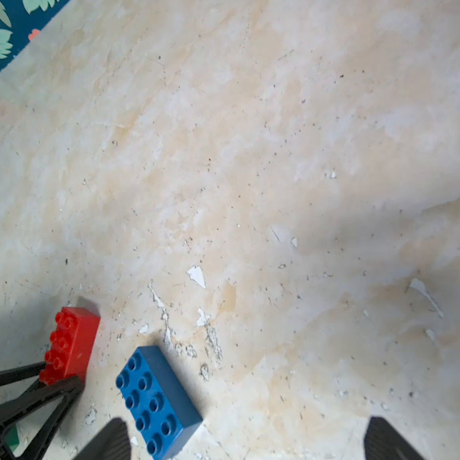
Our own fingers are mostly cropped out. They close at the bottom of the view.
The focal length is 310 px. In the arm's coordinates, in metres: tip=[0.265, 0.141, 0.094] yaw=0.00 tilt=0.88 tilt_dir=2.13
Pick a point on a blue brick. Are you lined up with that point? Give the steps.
Blue brick: at (167, 417)
Where the gripper would land if lowered vertically: (327, 396)
Gap right in the image ≈ -0.095 m
Gap up in the image ≈ -0.017 m
Image right, in the arm's axes = (cos(yaw), sin(yaw)) = (cos(0.00), sin(0.00)) = (1.000, 0.000)
Image up, in the arm's axes = (-sin(yaw), cos(yaw)) = (0.000, 1.000)
Move = gap right · image right + gap up · image up = -0.095 · (1.000, 0.000) + (-0.017) · (0.000, 1.000) = (-0.095, -0.017) m
New position = tip + move = (0.265, 0.141) + (-0.095, -0.017) = (0.170, 0.124) m
Length of the move = √((-0.095)² + (-0.017)²) = 0.097 m
Lined up (within 0.02 m)? 0.097 ≥ 0.02, so no
